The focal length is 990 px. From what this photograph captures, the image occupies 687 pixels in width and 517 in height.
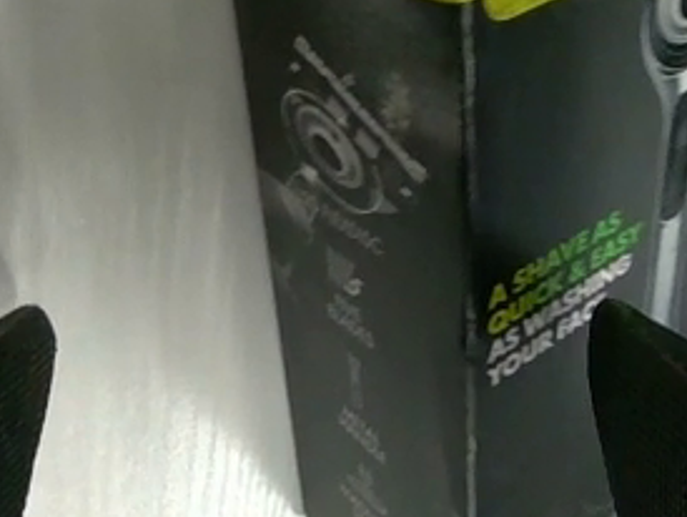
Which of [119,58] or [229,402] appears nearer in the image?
[119,58]

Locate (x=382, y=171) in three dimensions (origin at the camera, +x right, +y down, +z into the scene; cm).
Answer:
(0.5, -1.2, 13.9)

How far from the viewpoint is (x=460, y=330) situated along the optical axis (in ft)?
0.47

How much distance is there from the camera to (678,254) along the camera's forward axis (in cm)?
16.8

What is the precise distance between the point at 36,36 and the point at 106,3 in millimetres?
12

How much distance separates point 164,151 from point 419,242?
47 mm

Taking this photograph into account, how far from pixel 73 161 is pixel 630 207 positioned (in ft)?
0.28

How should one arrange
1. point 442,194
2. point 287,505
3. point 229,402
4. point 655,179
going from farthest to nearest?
1. point 287,505
2. point 229,402
3. point 655,179
4. point 442,194

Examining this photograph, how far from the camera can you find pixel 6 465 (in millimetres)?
129

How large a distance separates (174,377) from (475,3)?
0.321 feet

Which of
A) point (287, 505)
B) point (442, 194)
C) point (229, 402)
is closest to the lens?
point (442, 194)

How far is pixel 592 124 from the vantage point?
13.9cm

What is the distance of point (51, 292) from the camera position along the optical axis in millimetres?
158

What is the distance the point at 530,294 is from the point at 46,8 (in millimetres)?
81

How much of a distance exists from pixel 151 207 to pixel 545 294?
65 mm

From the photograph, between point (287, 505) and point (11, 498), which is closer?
point (11, 498)

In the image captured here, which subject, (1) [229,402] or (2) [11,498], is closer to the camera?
(2) [11,498]

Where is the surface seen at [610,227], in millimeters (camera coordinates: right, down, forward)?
(41, -5, 152)

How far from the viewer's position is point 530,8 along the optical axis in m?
0.12

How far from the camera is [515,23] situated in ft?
0.40

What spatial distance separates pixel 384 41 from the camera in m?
0.13

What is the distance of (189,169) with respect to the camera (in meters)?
0.16

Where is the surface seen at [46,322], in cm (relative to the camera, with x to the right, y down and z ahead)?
(-4.5, 1.0, 14.8)
